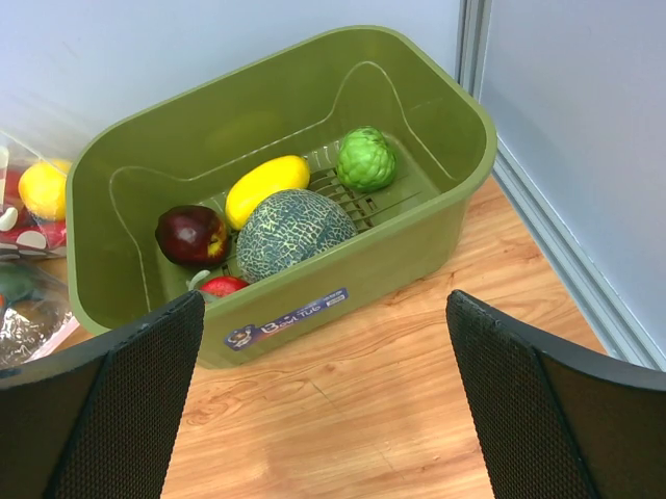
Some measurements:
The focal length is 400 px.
- depth at the green tub at (282, 94) (inches): 19.0
- the surface at (122, 294) distance from viewpoint (inches): 15.1
- nearer of the surface at (354, 58) and the surface at (299, 317): surface at (299, 317)
- more distant: the surface at (108, 387) or the surface at (619, 305): surface at (619, 305)
